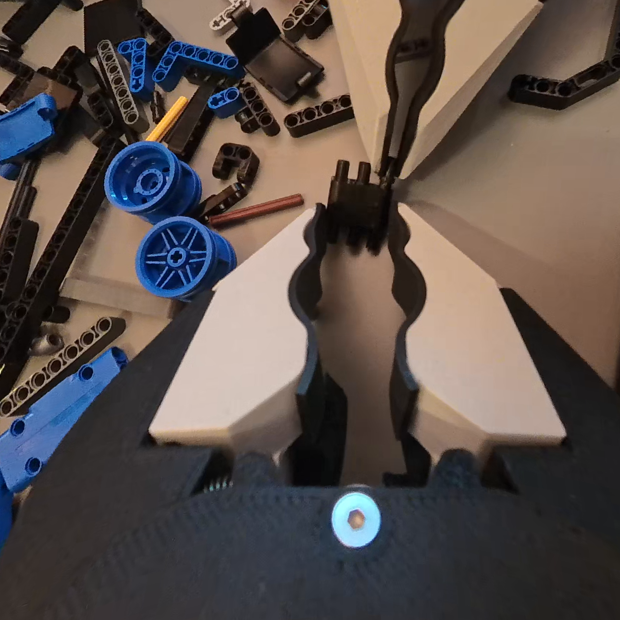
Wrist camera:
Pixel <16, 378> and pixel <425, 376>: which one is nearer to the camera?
Pixel <425, 376>
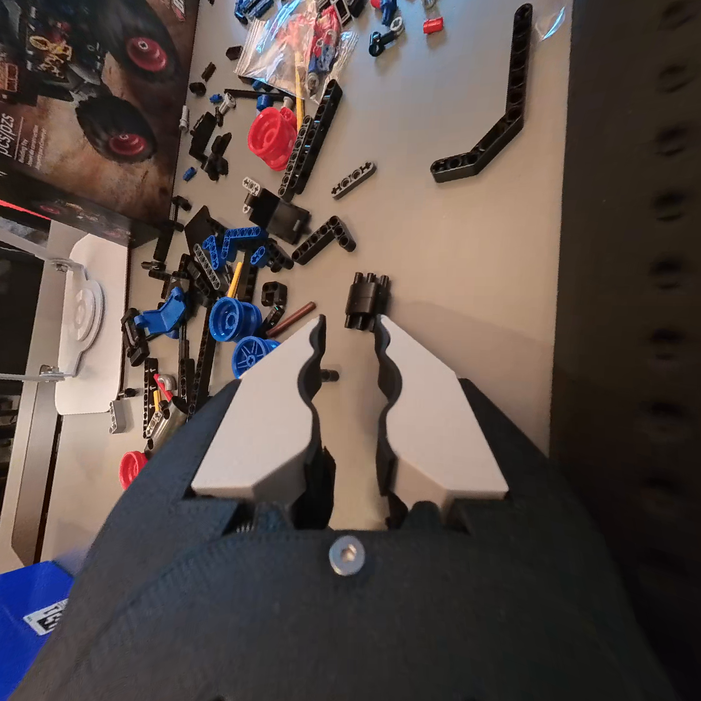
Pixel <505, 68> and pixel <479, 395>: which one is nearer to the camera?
Pixel <479, 395>
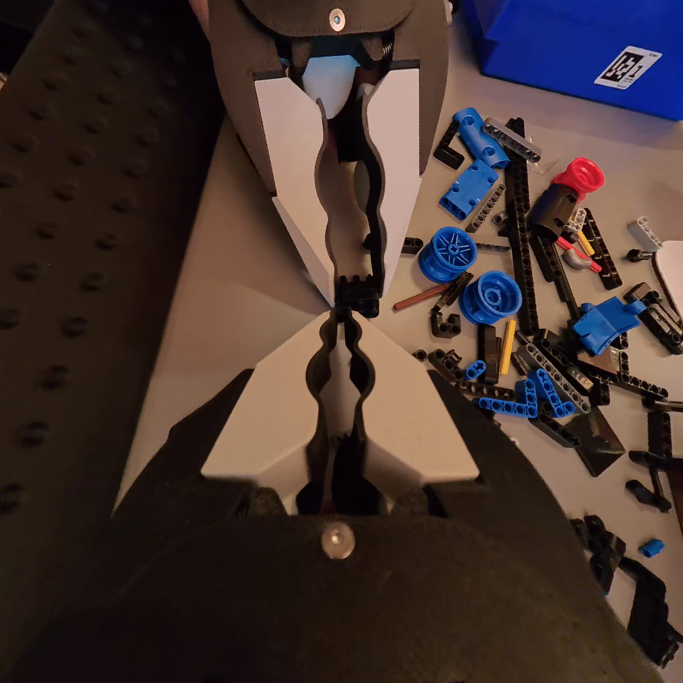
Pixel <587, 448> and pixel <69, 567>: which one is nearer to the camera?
Pixel <69, 567>
